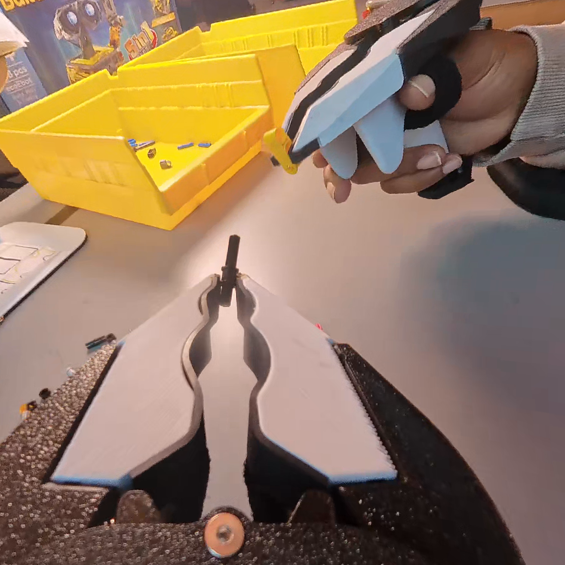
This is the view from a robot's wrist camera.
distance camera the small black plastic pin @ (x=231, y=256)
I'd estimate 5.7in.
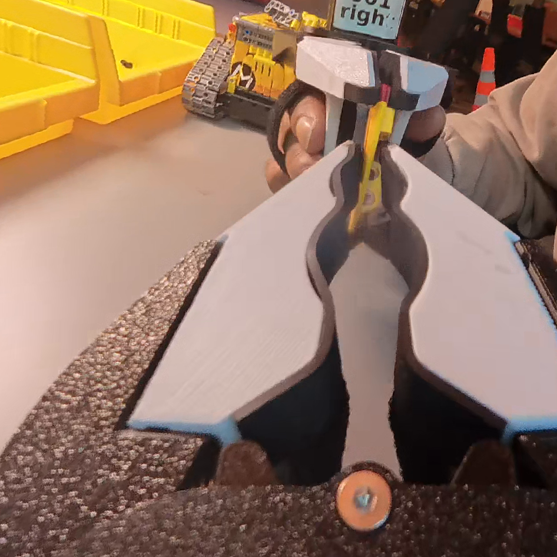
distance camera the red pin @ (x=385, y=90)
I'd estimate 5.3in.
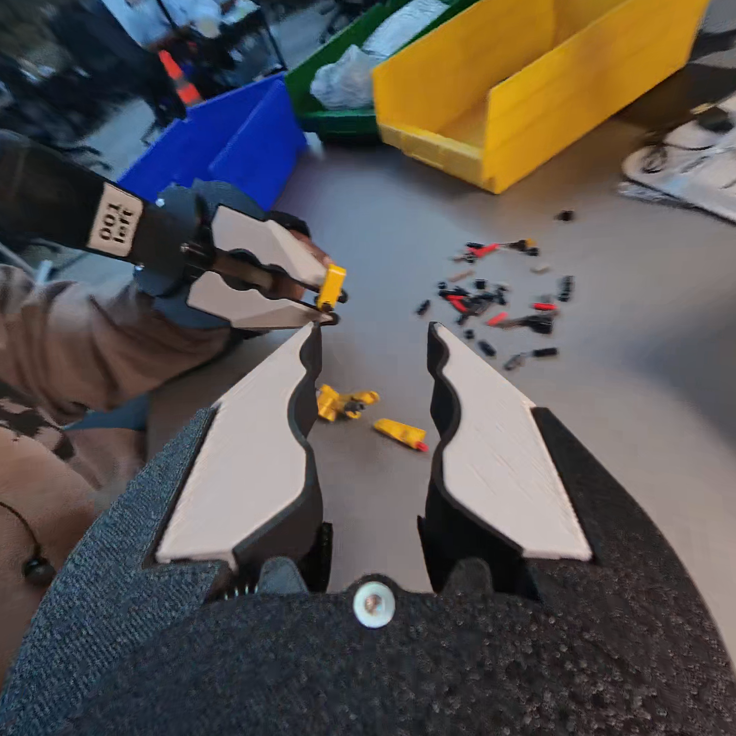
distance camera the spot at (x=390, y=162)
I'd estimate 20.0in.
